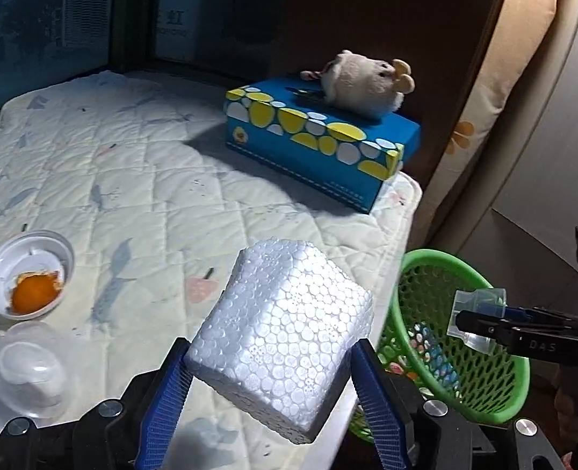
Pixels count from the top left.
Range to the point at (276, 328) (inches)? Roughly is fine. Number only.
4
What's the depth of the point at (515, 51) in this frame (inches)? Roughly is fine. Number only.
20
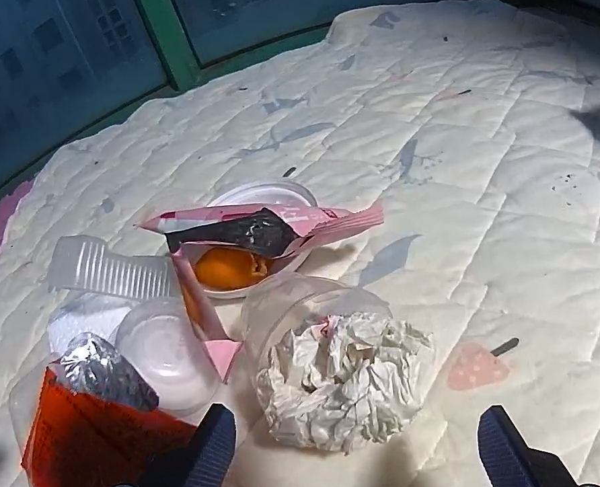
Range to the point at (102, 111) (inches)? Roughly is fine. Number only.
26
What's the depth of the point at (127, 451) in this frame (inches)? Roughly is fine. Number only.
5
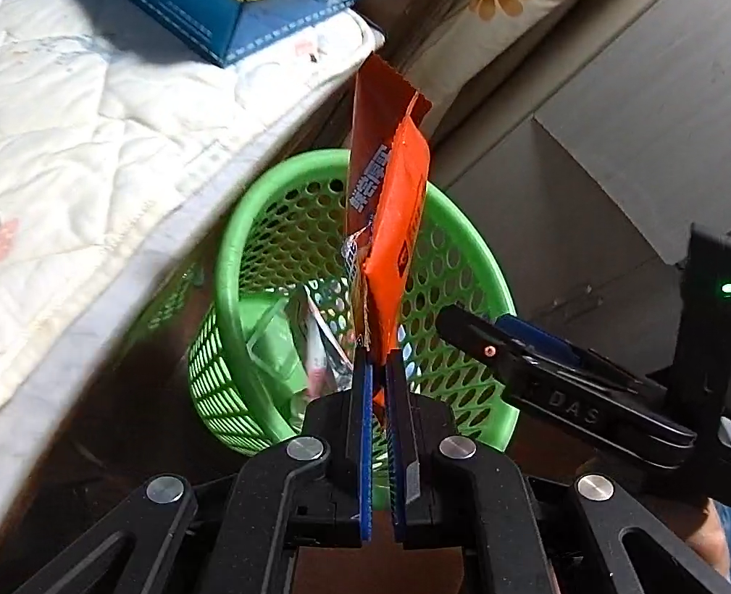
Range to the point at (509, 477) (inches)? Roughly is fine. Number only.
3
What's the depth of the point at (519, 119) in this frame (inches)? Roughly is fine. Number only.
24
